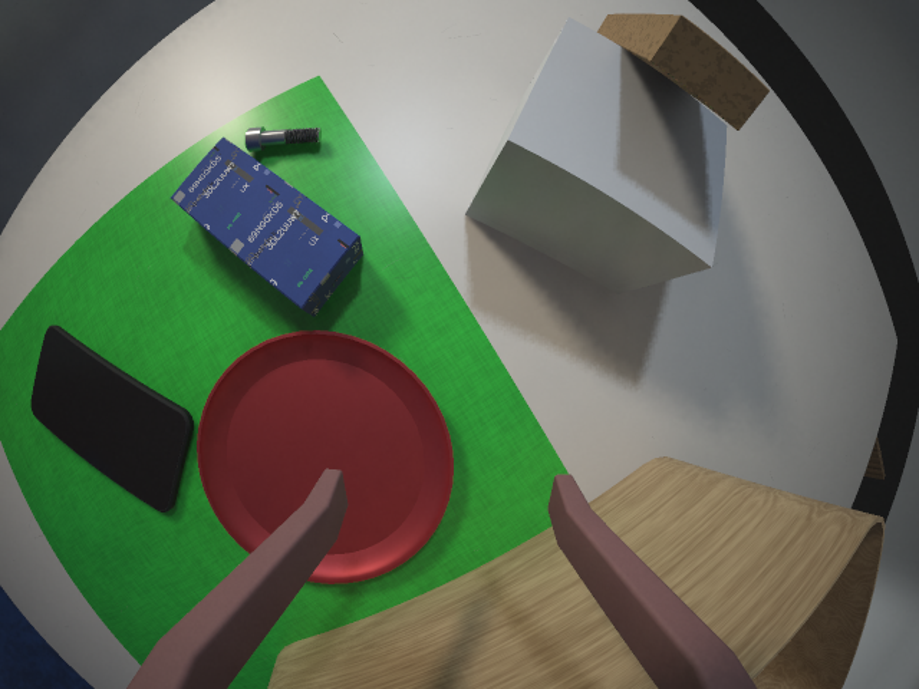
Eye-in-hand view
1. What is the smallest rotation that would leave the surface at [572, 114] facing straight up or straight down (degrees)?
0
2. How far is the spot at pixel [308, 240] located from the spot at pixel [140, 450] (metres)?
0.163
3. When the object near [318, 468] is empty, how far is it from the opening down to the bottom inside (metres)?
0.010
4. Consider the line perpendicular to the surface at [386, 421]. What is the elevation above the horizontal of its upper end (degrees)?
90
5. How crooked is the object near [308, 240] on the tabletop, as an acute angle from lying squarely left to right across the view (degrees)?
36
